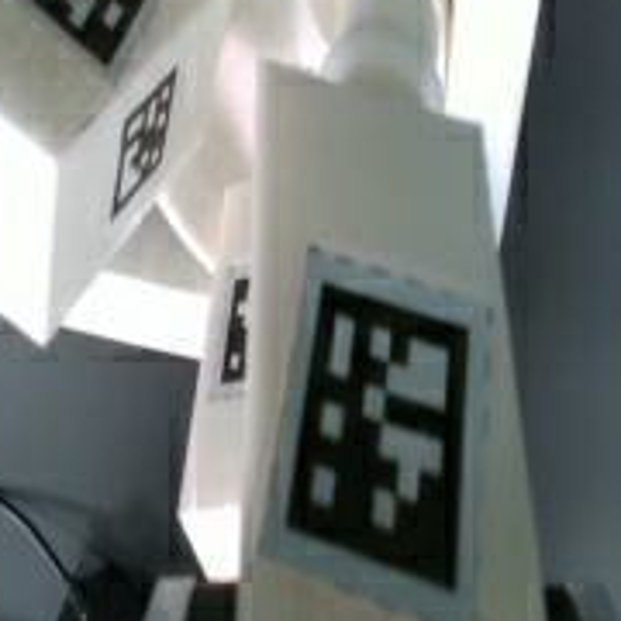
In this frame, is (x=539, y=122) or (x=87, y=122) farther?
(x=539, y=122)

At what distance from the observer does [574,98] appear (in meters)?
0.176

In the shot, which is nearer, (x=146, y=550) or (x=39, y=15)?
(x=39, y=15)

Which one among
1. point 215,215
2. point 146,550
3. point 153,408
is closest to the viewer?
point 215,215

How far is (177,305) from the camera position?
0.205m

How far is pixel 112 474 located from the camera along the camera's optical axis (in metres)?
0.316

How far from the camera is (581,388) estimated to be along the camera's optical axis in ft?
0.730

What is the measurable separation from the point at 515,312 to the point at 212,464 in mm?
132

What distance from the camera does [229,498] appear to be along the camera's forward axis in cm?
13.8

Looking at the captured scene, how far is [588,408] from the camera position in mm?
226

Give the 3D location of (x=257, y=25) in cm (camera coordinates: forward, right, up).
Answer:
(17.9, -1.7, 5.2)

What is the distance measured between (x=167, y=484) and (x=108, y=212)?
0.193m

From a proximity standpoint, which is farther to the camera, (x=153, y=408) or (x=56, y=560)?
(x=56, y=560)

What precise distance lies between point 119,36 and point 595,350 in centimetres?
18.5

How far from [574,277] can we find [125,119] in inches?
6.39

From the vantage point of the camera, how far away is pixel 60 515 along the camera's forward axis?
346mm

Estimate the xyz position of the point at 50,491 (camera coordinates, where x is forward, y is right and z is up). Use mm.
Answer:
(337, -156, -61)

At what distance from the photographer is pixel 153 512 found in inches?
12.79

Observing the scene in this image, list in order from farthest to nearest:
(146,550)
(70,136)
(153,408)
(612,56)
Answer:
(146,550) → (153,408) → (612,56) → (70,136)

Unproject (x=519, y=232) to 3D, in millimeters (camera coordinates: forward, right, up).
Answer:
(200, 78, 16)

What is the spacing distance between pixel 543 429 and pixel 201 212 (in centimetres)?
15.5

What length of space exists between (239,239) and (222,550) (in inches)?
2.11

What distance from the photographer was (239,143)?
0.196 m
